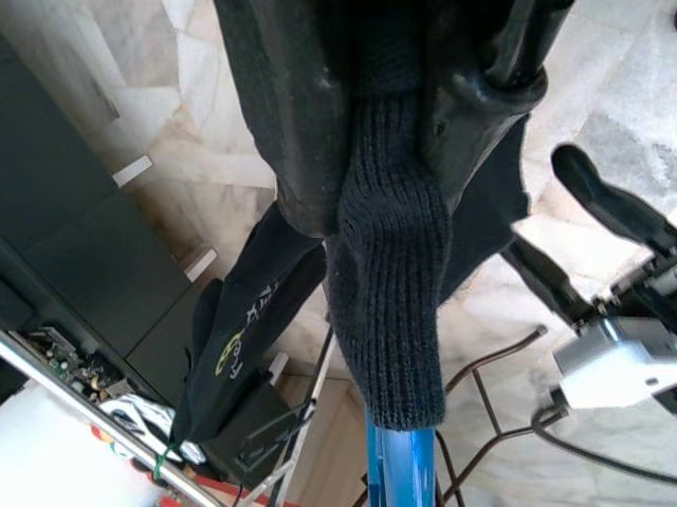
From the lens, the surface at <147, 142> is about one hundred thirty-four centimetres away.
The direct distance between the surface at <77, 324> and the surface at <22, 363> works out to fifty-eight centimetres.
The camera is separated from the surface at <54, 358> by one hundred thirty centimetres.
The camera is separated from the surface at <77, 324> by one hundred seven centimetres.
